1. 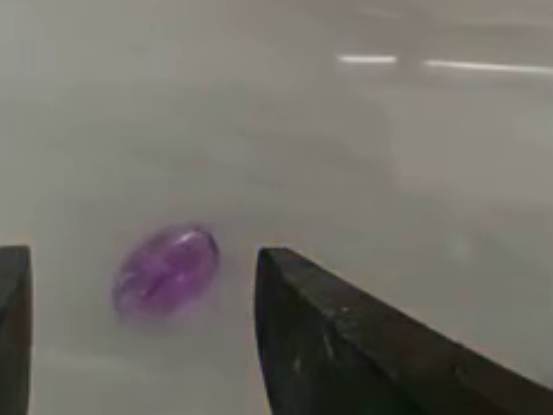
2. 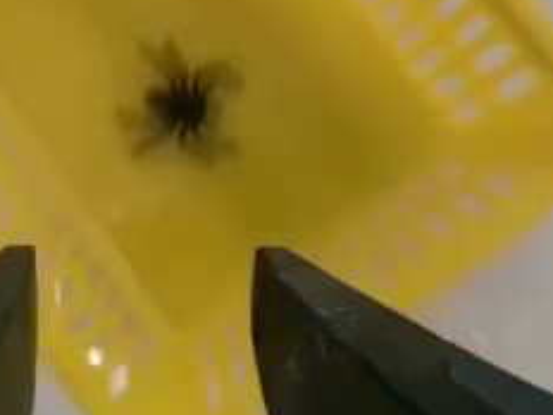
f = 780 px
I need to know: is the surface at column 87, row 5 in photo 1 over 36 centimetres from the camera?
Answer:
no
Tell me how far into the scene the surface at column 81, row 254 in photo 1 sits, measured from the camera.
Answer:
Somewhere near 15.6 centimetres.
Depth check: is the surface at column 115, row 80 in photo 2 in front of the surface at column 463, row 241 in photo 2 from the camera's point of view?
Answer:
no
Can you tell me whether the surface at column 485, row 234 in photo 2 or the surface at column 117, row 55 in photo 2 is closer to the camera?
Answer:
The surface at column 485, row 234 in photo 2 sits closer.
